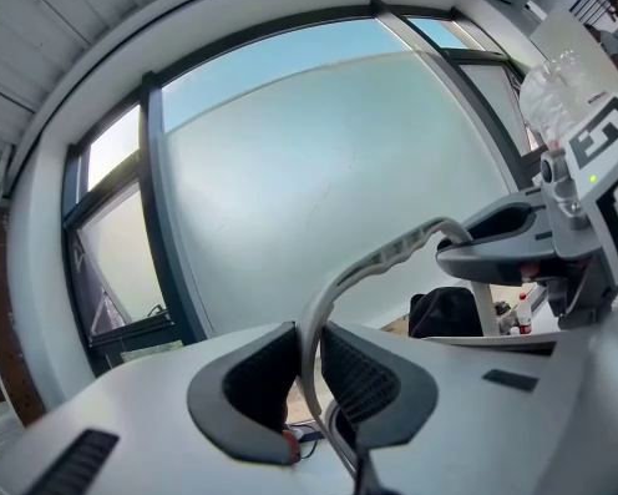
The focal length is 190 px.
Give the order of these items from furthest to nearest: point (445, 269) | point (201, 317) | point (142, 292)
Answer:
point (142, 292)
point (201, 317)
point (445, 269)

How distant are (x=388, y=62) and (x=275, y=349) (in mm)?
1311

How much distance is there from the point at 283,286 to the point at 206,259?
338 mm

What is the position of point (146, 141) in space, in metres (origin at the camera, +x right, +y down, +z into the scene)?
(-0.771, -0.486, 0.633)

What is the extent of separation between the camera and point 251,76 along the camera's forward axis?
0.737 meters

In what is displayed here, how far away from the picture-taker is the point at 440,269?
0.691m

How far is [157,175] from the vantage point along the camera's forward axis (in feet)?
2.173

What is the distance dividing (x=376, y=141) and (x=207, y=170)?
0.753m

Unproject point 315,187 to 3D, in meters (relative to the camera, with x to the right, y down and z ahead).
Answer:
(0.028, -0.234, 0.710)

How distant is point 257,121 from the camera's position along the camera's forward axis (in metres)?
0.724

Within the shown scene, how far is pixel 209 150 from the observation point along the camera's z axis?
0.728 meters

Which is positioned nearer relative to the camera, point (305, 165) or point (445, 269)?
point (445, 269)

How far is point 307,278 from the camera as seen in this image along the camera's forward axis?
0.702 metres

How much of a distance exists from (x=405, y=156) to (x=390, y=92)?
36.7 centimetres

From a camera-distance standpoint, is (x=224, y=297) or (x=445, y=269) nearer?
(x=445, y=269)

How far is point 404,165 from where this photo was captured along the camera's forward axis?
70.5cm

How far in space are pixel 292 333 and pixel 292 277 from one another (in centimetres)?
61.5

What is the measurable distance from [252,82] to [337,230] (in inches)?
34.25

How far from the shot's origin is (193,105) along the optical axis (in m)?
0.745

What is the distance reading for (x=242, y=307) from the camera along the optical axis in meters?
0.708

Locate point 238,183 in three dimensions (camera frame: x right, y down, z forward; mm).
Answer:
(-291, -260, 719)

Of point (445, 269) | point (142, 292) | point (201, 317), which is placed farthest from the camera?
point (142, 292)
